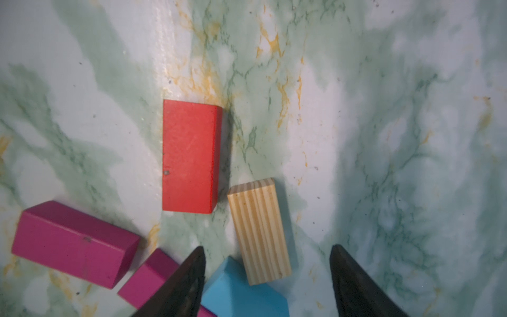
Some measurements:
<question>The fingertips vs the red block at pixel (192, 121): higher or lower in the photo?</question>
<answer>Lower.</answer>
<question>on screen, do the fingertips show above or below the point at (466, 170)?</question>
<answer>Below.</answer>
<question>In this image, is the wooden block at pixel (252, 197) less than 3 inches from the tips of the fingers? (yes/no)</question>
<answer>Yes.</answer>
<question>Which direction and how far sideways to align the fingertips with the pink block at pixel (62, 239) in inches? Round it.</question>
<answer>5 inches to the left.</answer>
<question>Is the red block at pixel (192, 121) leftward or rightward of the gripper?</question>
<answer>Left.</answer>
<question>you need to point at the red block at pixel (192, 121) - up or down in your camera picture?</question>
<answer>Up.</answer>
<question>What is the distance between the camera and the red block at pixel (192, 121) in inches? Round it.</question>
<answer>4 inches.</answer>
